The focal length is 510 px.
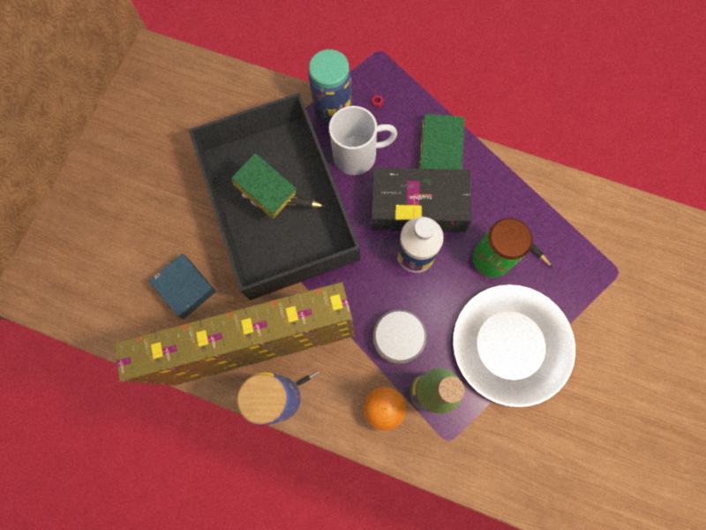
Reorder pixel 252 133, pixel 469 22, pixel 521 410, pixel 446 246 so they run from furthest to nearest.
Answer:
pixel 469 22 > pixel 252 133 > pixel 446 246 > pixel 521 410

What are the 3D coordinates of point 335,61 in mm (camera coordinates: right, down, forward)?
(-28, -333, 834)

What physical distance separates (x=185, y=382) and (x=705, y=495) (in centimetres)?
82.8

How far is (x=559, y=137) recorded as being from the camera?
188.1cm

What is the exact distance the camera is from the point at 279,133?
942 mm

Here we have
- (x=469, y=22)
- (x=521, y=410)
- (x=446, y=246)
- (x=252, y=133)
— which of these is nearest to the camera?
(x=521, y=410)

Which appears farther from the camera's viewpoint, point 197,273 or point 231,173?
point 231,173

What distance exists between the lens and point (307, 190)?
0.912 metres

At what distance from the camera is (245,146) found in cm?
93.7

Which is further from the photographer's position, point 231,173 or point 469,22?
point 469,22

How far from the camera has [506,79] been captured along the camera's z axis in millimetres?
1946

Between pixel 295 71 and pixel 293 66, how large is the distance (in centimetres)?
2.1

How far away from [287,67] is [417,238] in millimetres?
1469

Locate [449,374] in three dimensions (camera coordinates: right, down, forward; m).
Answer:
(0.128, 0.145, 0.677)

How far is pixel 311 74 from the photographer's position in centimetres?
83.1

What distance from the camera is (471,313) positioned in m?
0.838

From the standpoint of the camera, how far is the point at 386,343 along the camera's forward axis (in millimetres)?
809

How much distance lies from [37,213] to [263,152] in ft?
1.377

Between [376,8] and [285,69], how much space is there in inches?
17.70

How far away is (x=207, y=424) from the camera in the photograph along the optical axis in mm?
1652

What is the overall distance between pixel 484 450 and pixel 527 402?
100 mm

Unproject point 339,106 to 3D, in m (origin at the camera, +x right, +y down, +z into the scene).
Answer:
(-0.024, -0.276, 0.889)
